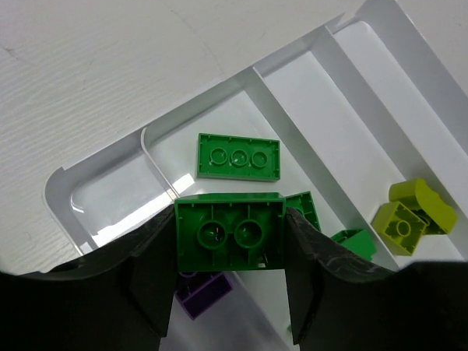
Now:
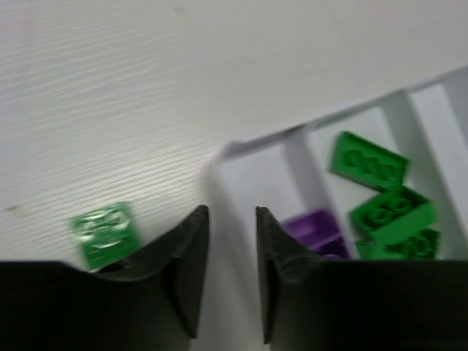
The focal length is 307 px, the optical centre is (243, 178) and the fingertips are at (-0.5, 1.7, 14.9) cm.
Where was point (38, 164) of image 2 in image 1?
out of view
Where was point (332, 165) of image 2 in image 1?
[198, 170]
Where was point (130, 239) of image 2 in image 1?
out of view
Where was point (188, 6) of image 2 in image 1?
[15, 46]
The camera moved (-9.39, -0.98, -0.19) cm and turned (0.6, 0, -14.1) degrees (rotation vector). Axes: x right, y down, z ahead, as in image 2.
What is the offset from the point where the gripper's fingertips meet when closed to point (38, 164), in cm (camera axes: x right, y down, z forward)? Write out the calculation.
Same point in image 1: out of view, so can't triangulate
Depth: about 18.3 cm
Right of the camera: about -12.4 cm
Down from the camera: about -0.9 cm
From the fingertips = (right, down, depth) - fingertips = (-12.4, -0.9, 18.3) - (-0.5, 1.7, 14.9) = (-11.9, -2.6, 3.4) cm
If I closed now, would that point be between the fingertips? no
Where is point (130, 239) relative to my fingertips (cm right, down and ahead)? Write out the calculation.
Same point in image 1: out of view, so can't triangulate
Depth: about 17.6 cm
Right of the camera = (x - centre x) * depth / focal length = (130 - 243) * 17.6 / 307 = -6.5 cm
Down from the camera = (y - centre y) * depth / focal length = (239 - 178) * 17.6 / 307 = 3.5 cm
From the fingertips = (right, down, depth) - fingertips = (-6.5, 3.5, 17.6) - (-0.5, 1.7, 14.9) = (-6.0, 1.8, 2.7) cm
If I closed now, would that point be between the fingertips? no
